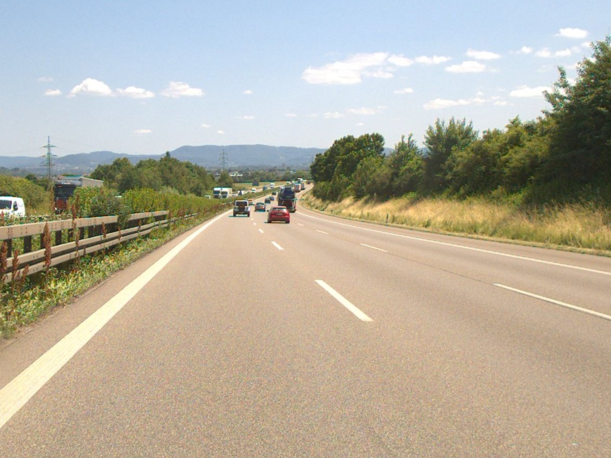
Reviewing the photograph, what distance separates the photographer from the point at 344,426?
5.92 meters

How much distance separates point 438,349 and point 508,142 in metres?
56.1

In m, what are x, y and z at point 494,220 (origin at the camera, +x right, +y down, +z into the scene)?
(11.54, -0.51, 52.34)

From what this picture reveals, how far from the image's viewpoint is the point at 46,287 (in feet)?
44.1

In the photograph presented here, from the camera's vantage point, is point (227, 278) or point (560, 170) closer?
point (227, 278)

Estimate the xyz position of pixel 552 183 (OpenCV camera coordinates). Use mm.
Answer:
(15162, -2730, 52624)

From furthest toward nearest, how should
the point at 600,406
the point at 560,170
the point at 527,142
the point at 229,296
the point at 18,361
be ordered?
the point at 527,142, the point at 560,170, the point at 229,296, the point at 18,361, the point at 600,406

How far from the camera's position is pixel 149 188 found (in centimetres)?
3376

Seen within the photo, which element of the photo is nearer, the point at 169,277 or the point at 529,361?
the point at 529,361

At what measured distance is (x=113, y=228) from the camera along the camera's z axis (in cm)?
2395

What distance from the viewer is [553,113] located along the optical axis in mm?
50259

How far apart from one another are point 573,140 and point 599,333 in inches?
1608

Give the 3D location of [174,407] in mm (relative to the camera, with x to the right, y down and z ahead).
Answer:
(-1003, 1307, 6388)

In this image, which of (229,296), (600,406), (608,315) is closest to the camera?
(600,406)

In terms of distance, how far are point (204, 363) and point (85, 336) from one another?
209 cm

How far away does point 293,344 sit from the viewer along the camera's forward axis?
9.37m

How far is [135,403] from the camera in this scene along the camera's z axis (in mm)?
6449

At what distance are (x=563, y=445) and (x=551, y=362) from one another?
3.03 meters

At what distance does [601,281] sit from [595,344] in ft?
30.6

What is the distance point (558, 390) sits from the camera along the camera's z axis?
739 centimetres

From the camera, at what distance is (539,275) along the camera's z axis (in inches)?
777

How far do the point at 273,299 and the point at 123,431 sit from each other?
821 centimetres

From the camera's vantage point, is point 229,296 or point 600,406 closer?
point 600,406
